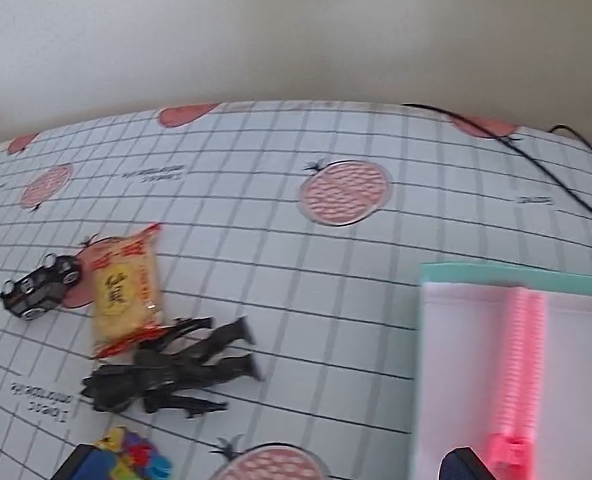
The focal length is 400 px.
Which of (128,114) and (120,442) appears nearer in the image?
(120,442)

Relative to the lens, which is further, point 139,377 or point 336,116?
point 336,116

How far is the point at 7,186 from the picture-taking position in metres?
0.42

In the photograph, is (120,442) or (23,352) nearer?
(120,442)

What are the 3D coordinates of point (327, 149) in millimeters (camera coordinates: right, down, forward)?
(26, -77, 329)

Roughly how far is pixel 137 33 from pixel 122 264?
0.34m

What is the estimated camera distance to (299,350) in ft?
0.72

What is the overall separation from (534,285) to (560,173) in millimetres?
149

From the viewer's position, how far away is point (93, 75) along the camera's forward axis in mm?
481

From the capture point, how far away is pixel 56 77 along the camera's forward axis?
48.9 cm

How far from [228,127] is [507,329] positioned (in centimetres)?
29.8

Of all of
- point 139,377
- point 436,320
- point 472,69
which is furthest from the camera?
point 472,69

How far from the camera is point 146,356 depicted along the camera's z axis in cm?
20.2

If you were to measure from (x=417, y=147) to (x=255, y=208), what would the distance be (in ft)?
0.47

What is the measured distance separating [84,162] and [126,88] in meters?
0.16

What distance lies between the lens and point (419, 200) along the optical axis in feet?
0.92

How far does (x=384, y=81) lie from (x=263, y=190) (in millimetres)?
215

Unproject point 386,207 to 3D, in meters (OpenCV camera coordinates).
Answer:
(0.063, -0.025, 0.278)

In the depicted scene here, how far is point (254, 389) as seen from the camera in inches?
8.14

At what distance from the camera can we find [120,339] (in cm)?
21.8

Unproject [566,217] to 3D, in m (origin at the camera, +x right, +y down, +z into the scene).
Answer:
(0.203, -0.029, 0.254)

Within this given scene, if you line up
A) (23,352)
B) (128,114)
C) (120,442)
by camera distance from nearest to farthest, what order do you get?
(120,442)
(23,352)
(128,114)

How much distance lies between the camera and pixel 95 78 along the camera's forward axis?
1.593 feet
